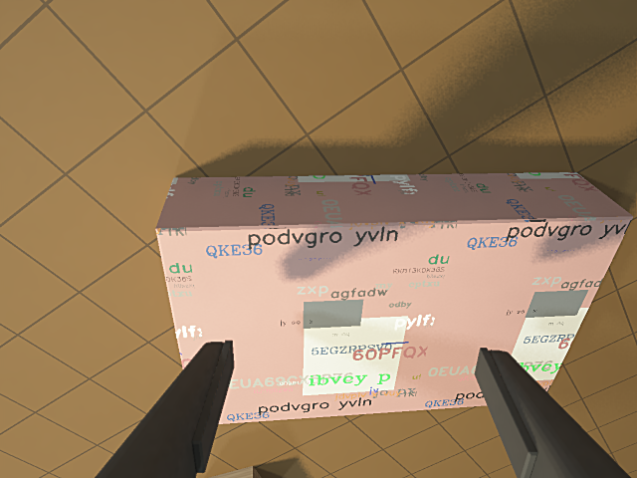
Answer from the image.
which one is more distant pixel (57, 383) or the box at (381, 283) I think pixel (57, 383).
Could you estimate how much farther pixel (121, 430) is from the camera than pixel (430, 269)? 89 mm, approximately.
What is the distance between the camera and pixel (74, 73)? 146 mm or so.
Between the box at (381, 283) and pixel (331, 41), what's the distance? Close to 83 mm.
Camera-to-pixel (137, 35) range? Depth: 142 mm.
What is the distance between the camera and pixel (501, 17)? The depth is 150 mm.
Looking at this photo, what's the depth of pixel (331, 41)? Close to 149 mm.
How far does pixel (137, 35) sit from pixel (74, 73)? ~25 mm
